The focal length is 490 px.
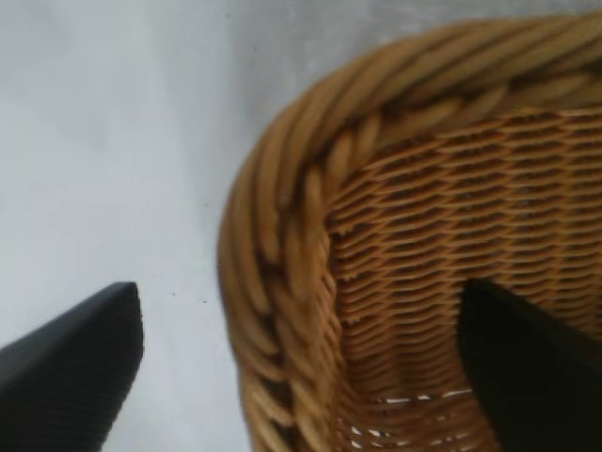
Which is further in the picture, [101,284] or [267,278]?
[101,284]

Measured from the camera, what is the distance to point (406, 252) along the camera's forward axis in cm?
18.4

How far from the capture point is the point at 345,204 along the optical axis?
0.175 m

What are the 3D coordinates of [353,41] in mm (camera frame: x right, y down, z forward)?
(15, -56, 160)

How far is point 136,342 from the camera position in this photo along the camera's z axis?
4.68 inches

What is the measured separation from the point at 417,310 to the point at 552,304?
6.3cm

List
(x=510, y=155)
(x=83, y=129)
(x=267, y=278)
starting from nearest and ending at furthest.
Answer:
1. (x=267, y=278)
2. (x=83, y=129)
3. (x=510, y=155)

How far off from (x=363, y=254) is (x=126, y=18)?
0.111 m

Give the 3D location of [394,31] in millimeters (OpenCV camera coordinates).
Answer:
(29, -60, 162)

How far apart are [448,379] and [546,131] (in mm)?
115

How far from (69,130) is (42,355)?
8.8cm

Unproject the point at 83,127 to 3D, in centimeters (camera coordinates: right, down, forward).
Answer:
(-6.9, -2.6, 15.0)

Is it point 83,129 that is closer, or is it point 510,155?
point 83,129

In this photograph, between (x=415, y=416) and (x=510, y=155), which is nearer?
(x=510, y=155)

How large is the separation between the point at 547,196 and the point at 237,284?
14.8cm

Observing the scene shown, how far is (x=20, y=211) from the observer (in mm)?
155

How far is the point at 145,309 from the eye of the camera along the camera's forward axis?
0.176 metres

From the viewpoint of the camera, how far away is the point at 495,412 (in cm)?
10.6

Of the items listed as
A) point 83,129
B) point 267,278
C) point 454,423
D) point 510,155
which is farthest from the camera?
point 454,423

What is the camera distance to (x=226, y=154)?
16.3 centimetres

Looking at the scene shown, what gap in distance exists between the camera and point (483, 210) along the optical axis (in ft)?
0.606

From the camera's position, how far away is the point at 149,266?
171 mm

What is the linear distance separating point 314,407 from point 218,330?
0.096 m
